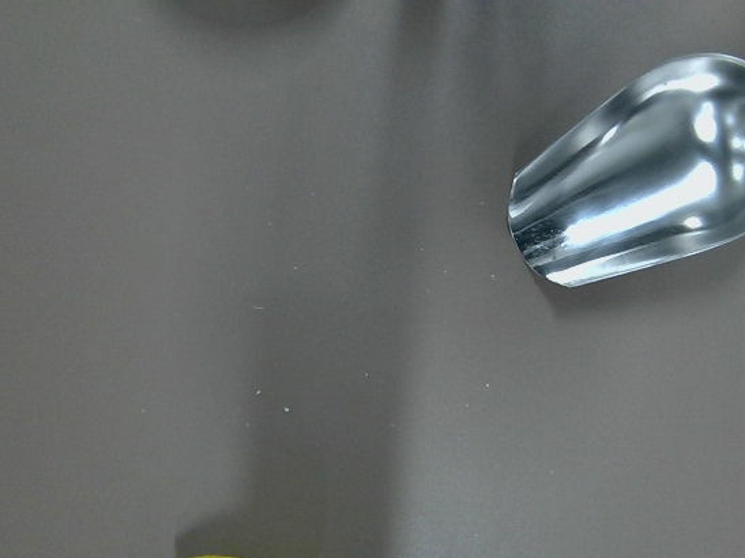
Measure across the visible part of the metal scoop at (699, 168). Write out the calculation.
Real span ≈ 9.7 cm
Opposite edges: (665, 63), (724, 242)
Span in pixels = sqrt((724 - 665)^2 + (242 - 63)^2) = 188 px
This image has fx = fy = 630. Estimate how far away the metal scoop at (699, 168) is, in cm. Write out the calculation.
Distance from the camera = focal length * real span / span in pixels = 630 * 9.7 / 188 = 32.5 cm
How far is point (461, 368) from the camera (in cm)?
36.2
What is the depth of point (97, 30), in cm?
37.4
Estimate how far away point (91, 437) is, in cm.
37.5
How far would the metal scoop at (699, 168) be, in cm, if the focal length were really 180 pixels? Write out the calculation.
Distance from the camera = focal length * real span / span in pixels = 180 * 9.7 / 188 = 9.3 cm
